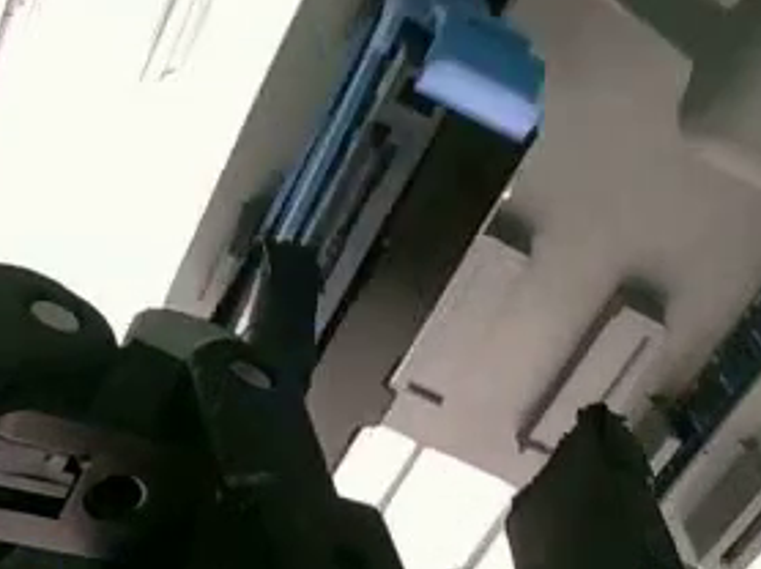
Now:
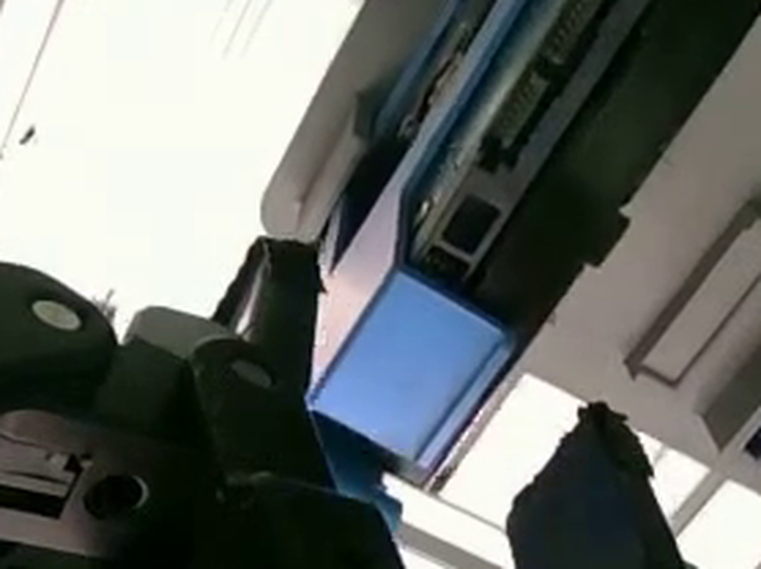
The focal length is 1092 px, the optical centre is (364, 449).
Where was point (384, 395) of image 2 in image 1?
hidden
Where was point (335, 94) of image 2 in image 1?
[227, 200]
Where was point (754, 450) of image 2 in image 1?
hidden
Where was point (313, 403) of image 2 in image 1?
hidden
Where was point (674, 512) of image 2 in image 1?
hidden
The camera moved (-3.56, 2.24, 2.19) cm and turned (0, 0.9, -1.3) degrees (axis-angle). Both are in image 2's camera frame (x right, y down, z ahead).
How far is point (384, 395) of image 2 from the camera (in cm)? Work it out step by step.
Match in image 1: hidden, so can't triangulate
Depth ~ 16.5 cm
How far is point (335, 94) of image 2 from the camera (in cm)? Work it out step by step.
Match in image 1: (227, 200)
Lens distortion: small
Corrected for the turn = (227, 200) rotated by (0, -0.9, 1.3) degrees = (215, 196)
Disparity in x = 215 - 335 = -120 px
Pixels from centre = 215 - 364 = -149 px
Depth = (focal length * move right - pixels from centre * move ahead) / disparity = (1092 * (-3.56) - (-149) * 2.19) / (-120) = (-3887.52 - (-326.31)) / (-120) = -3561.21 / (-120) = 29.7 cm
